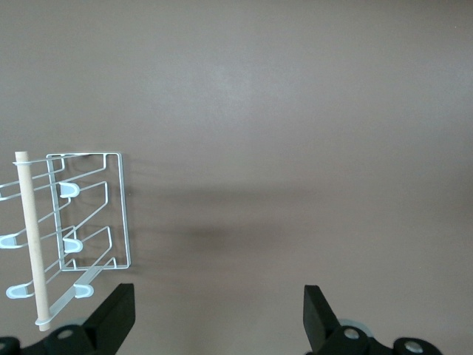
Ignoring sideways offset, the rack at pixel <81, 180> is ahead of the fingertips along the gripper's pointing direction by 0.344 metres.
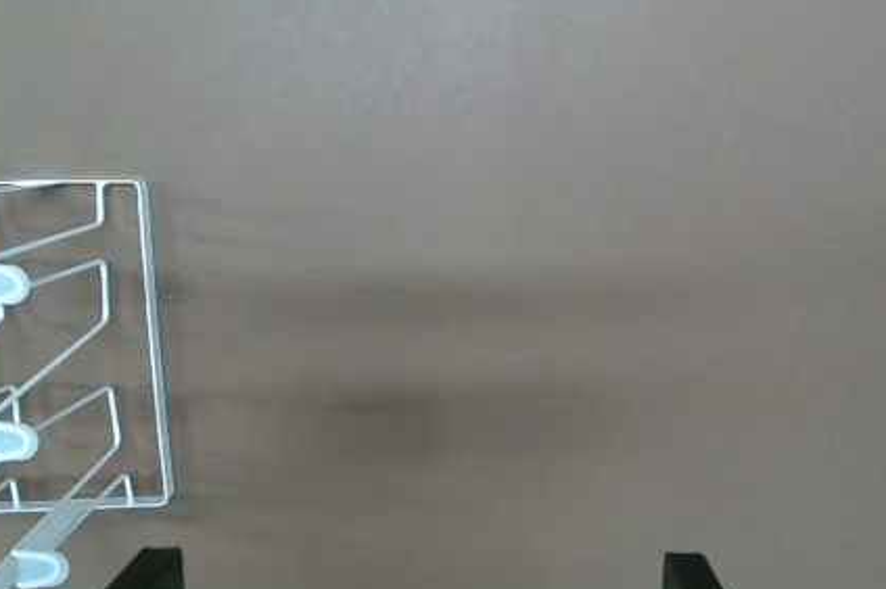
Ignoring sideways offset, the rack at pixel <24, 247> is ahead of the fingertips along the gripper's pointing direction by 0.332 metres.
